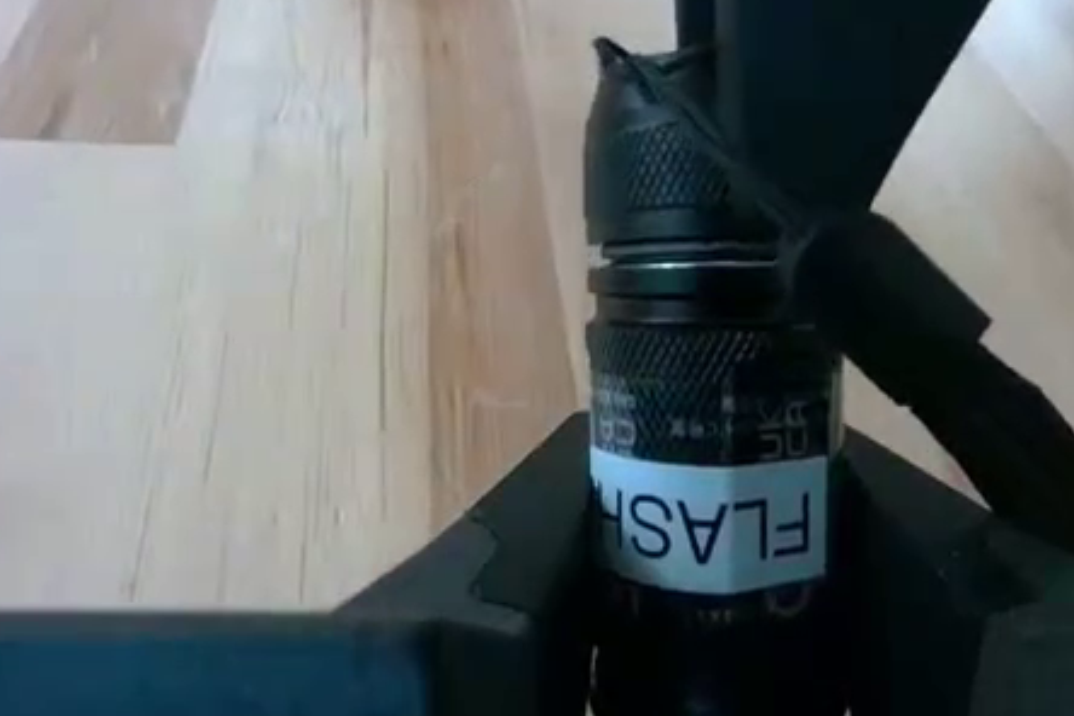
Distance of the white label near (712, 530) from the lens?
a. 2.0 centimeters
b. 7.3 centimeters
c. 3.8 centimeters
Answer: b. 7.3 centimeters
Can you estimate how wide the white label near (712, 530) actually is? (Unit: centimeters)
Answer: 1.2 centimeters
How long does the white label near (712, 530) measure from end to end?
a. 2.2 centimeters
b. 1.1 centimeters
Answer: a. 2.2 centimeters
